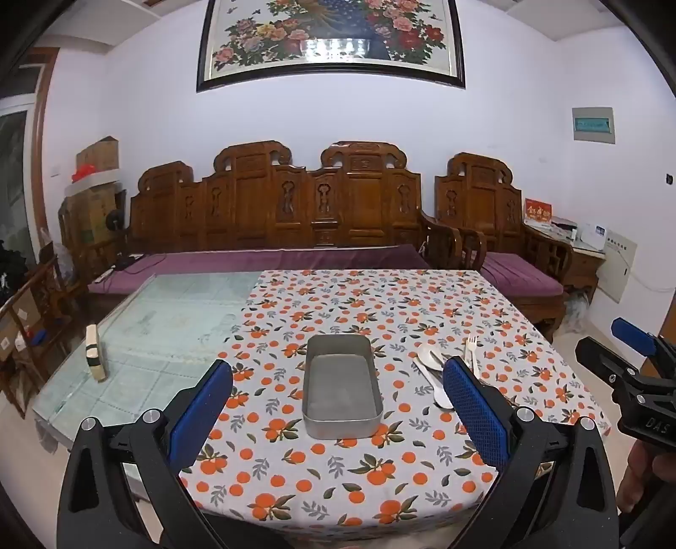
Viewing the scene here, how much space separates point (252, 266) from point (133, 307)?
66.2cm

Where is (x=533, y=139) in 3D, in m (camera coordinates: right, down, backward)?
(1.477, -1.114, -1.299)

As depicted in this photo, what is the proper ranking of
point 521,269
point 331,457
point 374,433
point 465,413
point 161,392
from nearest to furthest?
point 465,413, point 331,457, point 374,433, point 161,392, point 521,269

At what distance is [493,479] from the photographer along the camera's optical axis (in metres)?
0.25

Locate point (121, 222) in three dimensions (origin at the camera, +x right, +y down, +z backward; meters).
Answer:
(-1.539, -0.462, -1.331)

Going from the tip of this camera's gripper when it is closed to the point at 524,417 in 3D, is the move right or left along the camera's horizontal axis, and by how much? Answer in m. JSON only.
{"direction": "right", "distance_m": 0.061}

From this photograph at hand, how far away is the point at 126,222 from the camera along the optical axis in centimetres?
153.3

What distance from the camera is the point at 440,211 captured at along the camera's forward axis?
1510 mm

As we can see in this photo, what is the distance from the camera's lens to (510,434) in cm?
5.8

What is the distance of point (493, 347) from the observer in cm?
53.5

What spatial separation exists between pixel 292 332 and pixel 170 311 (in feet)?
1.38

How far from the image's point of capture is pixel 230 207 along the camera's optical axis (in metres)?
1.50

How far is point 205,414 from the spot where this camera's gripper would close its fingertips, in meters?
0.07

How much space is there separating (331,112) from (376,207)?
2.219 feet

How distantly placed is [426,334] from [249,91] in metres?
1.71

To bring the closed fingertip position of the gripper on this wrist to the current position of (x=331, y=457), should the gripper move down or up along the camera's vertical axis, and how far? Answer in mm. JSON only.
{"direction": "down", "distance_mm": 216}

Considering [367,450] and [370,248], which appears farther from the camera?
[370,248]

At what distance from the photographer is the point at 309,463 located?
0.32 m

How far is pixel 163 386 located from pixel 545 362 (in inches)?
34.19

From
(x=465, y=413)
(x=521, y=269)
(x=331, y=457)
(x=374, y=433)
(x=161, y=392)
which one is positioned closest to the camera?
(x=465, y=413)

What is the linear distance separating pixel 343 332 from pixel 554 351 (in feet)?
1.87

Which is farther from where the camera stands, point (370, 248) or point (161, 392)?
point (370, 248)

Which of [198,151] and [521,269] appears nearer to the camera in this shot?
[521,269]

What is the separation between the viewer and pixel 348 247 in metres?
1.54

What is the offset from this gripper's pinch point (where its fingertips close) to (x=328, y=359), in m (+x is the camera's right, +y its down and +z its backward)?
(-0.019, 0.112, -0.391)

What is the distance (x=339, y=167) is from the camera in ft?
4.76

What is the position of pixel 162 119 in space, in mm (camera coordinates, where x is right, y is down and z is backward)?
(-1275, -1223, -1269)
